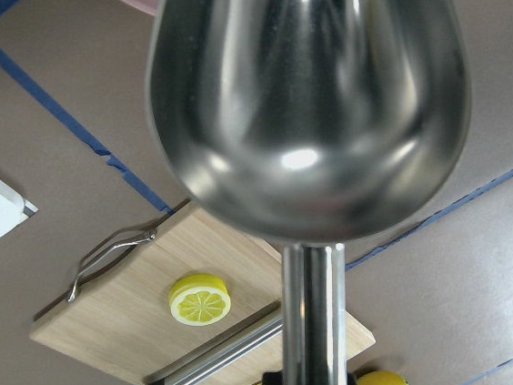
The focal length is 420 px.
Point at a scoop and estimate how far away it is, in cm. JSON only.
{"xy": [309, 106], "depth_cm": 13.0}
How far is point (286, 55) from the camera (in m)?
0.135
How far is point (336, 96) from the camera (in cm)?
13.3
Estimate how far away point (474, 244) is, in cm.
50.2
